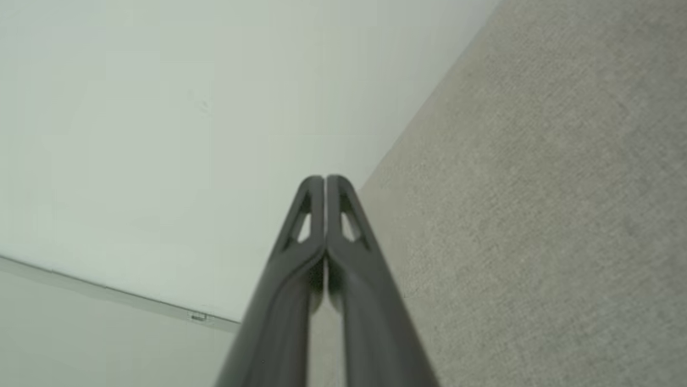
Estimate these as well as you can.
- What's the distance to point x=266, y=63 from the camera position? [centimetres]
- approx. 63cm
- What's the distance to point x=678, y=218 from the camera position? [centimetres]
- approx. 17cm
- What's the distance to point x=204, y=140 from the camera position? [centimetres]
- approx. 72cm
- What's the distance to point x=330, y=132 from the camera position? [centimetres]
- approx. 71cm
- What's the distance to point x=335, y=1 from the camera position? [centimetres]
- approx. 57cm
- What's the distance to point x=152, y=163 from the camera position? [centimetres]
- approx. 75cm
